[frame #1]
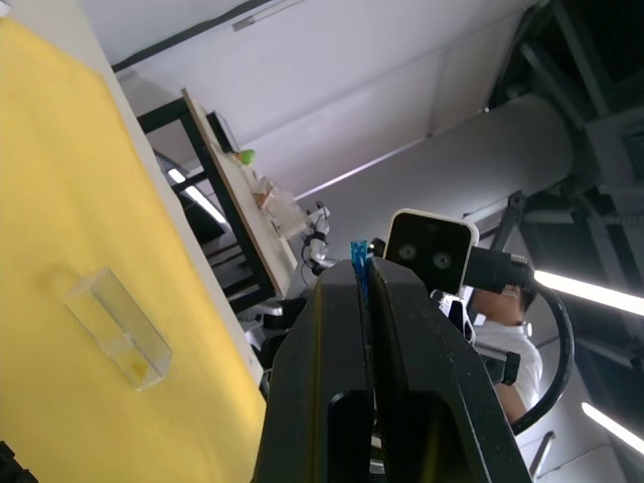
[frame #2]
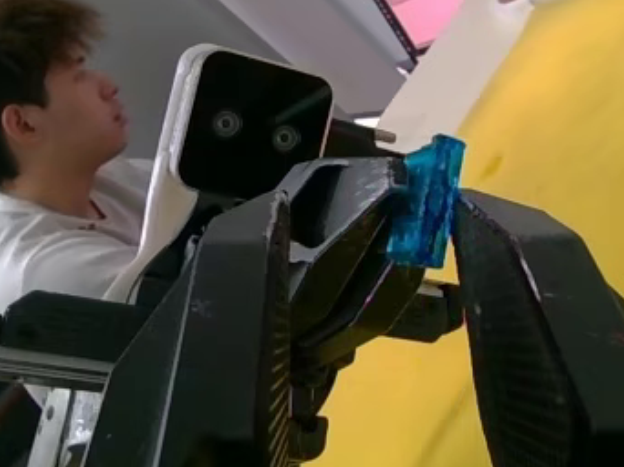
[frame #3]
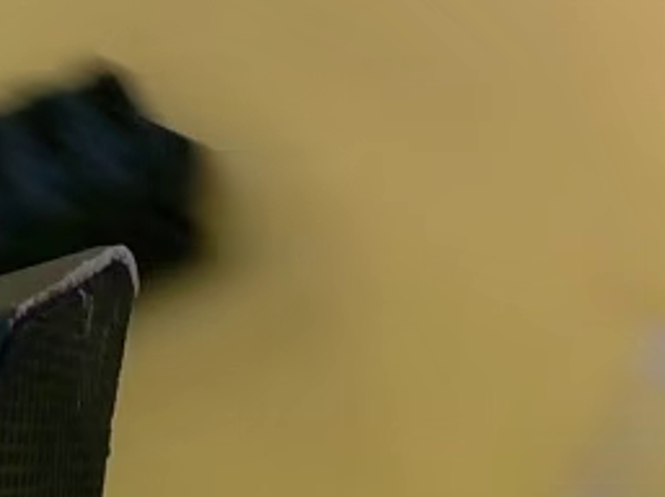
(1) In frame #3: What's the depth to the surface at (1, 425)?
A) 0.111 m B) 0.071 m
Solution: B
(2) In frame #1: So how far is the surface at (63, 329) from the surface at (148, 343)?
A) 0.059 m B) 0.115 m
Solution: A
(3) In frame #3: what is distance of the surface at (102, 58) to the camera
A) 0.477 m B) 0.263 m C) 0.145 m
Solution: B
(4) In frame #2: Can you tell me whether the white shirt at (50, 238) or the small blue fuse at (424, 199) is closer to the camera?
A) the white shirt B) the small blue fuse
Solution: B
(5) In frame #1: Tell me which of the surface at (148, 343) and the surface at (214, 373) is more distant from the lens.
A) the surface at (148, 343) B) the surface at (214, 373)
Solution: B
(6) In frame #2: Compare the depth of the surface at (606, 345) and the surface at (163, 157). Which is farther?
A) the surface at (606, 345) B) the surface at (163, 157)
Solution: B
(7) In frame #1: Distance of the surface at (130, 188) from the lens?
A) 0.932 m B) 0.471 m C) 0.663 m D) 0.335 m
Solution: B
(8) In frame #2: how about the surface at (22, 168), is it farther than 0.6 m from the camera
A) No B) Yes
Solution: B
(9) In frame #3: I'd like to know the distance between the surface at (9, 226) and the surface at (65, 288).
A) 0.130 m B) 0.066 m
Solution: A
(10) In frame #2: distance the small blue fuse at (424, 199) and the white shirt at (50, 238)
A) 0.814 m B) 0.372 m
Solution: A
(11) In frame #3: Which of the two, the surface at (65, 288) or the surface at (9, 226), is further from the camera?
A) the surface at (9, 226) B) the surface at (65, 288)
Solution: A
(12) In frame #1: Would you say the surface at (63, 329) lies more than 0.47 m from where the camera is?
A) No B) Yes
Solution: A
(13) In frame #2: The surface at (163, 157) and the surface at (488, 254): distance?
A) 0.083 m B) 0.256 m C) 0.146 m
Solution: C
